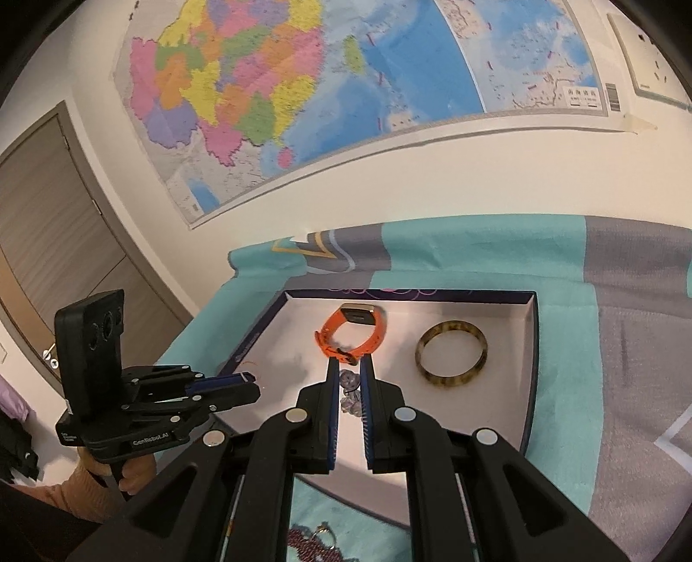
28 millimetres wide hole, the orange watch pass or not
no
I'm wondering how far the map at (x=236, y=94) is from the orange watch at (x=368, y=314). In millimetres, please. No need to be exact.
about 376 millimetres
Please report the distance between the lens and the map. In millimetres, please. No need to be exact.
about 285 millimetres
